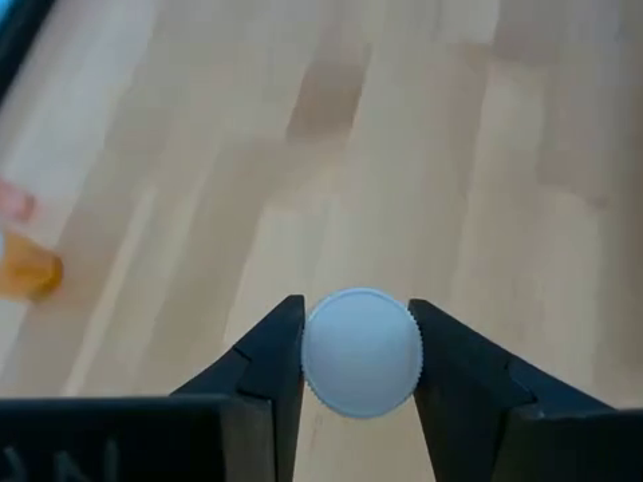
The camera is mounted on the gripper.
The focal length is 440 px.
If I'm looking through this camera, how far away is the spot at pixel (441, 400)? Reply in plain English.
The camera is 86 mm from the spot at pixel (441, 400).
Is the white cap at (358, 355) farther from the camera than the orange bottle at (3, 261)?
no
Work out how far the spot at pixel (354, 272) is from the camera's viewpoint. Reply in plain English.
296 mm, roughly.
